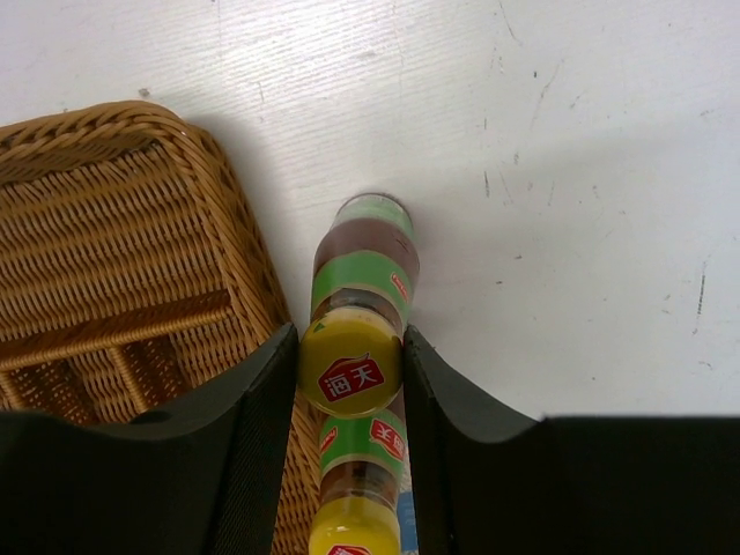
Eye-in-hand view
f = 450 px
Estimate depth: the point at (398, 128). Roughly 28.9 centimetres from the viewpoint.
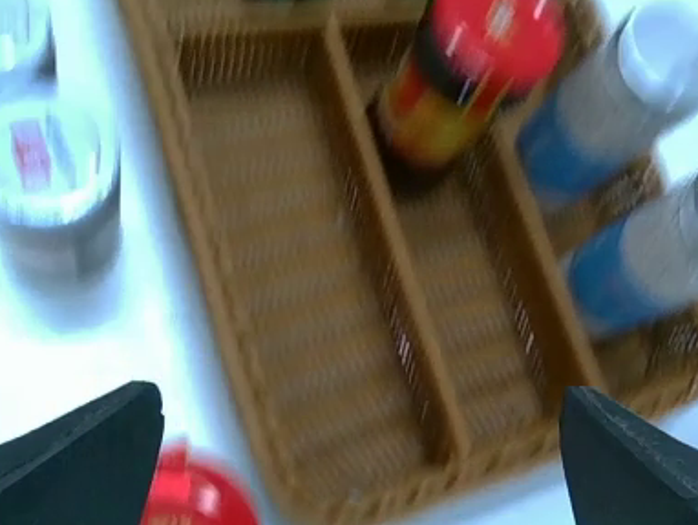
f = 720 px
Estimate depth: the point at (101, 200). Roughly 30.3 centimetres from the viewpoint.
